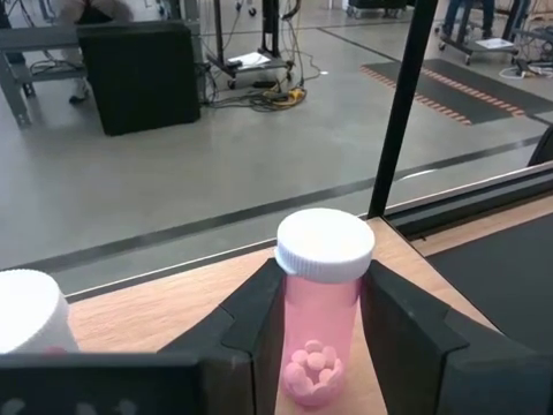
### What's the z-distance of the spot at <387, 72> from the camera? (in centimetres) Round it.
325 centimetres

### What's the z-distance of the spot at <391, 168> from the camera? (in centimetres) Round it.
19 centimetres

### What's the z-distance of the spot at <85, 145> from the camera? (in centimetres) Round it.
216 centimetres

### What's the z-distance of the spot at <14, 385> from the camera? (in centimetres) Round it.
4 centimetres

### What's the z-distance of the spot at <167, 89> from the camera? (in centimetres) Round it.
221 centimetres

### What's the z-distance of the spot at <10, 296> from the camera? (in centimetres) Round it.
8 centimetres

